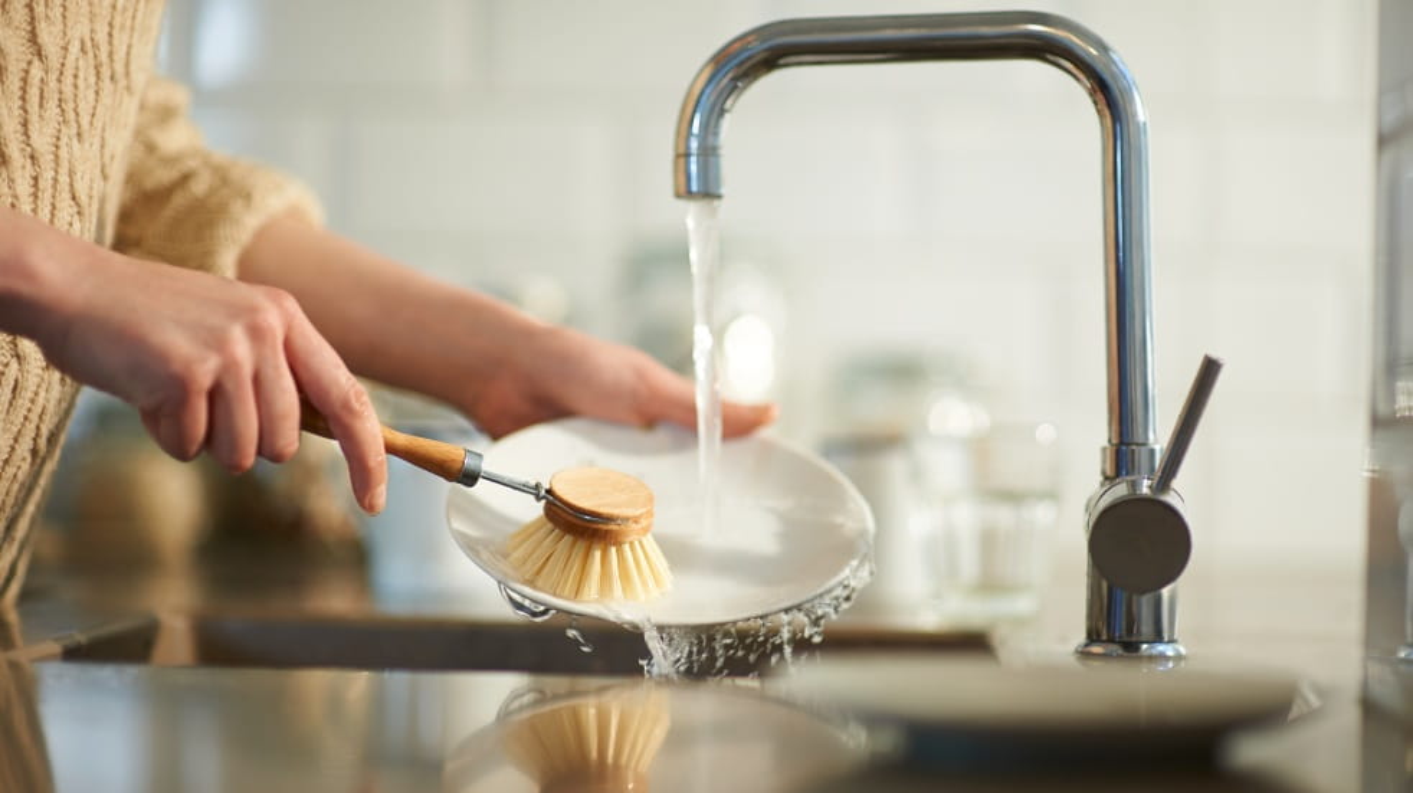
what's the real distance the dish brush located at (566, 527) to the kitchen sink located at (435, 642)
I need it in centimetres.
23.7 cm
Jaw opening for the dish brush located at (566, 527)? I need it in centimetres.
5.8 cm
i wonder if the chrome faucet located at (1131, 448) is wider than 10 cm
yes
How long do you think the kitchen sink located at (435, 642) is? I need it in centimetres.
52.2 cm
Please estimate the real-world length of the white ceramic plate located at (708, 572), taking its longest visible dimension. I need it in centimetres.
20.5 cm
What's the biggest dimension of the chrome faucet located at (1131, 448)? I need it in centimetres.
31.1 cm
